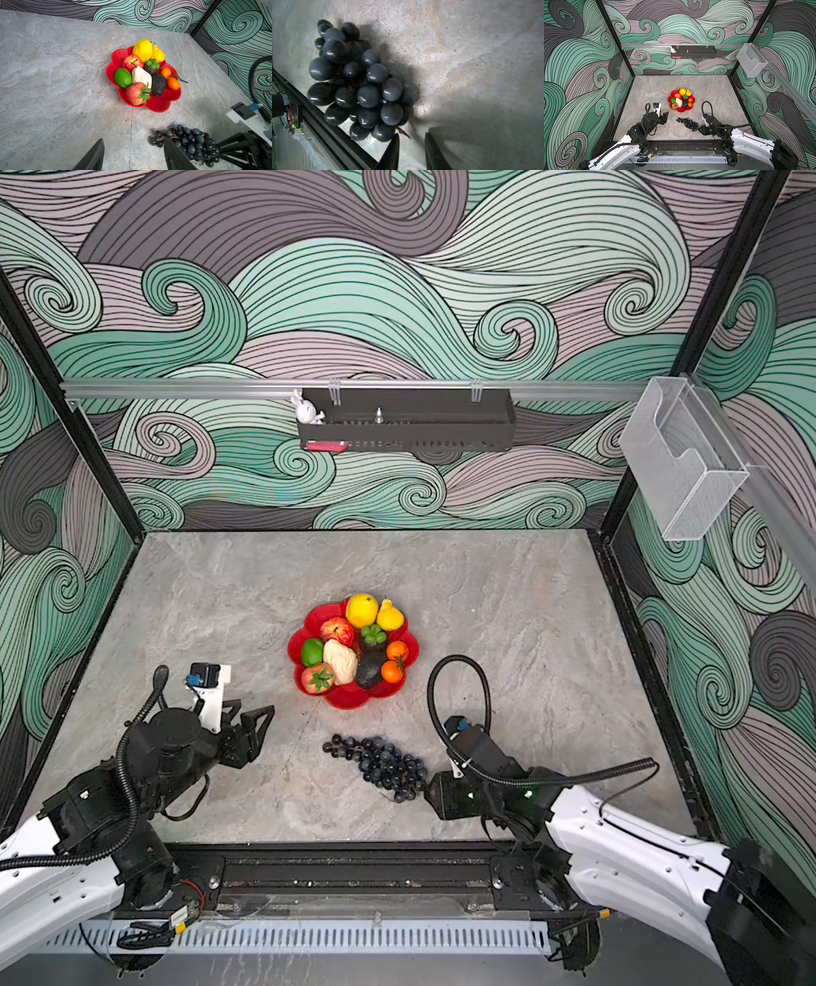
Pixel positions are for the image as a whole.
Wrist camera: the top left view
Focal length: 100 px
Q1. Vertically, in the gripper's view, how far is the lemon at x=142, y=49 from the jaws' center line? In meters, please. Roughly is fine.
A1. 0.05 m up

Q2. Euclidean distance, fingertips → the red flower-shaped fruit bowl at x=158, y=105? In meters, please. Roughly is fine.
A2. roughly 0.20 m

Q3. How far must I push the gripper forward so the fingertips line up with the cream pear at x=141, y=76? In meters, please. Roughly is fine.
A3. roughly 0.19 m

